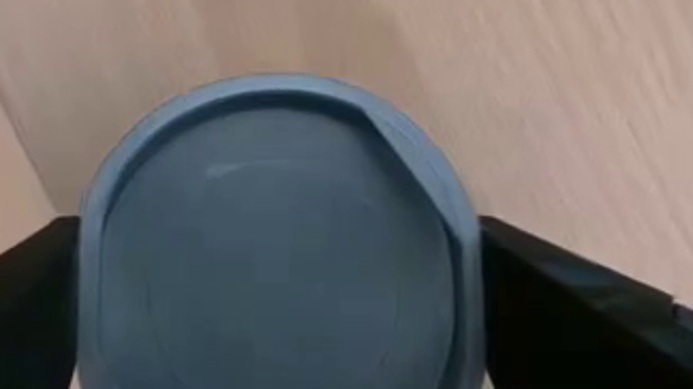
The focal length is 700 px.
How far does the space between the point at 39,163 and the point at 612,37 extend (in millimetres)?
130

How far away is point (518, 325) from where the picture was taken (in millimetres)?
97

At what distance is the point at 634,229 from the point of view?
0.171 m

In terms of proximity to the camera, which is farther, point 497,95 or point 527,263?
point 497,95

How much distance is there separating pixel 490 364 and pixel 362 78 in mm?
67

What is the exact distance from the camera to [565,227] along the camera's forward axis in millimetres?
165

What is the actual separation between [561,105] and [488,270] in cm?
7.4

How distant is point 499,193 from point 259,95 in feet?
0.241

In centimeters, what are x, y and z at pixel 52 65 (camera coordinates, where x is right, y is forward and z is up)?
(-5.7, 12.5, 2.5)

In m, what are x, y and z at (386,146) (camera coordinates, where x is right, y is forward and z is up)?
(0.006, 0.111, 0.008)

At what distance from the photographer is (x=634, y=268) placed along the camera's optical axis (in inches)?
6.73

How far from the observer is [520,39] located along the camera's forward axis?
16.1 centimetres

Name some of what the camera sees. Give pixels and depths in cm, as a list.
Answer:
- grey-topped teal can (272, 293): 10.7 cm

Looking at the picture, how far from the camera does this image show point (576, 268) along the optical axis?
0.094 m

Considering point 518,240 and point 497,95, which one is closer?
point 518,240

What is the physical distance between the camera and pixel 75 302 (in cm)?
9.3

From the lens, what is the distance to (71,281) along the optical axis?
0.090 metres

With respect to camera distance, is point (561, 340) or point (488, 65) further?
point (488, 65)
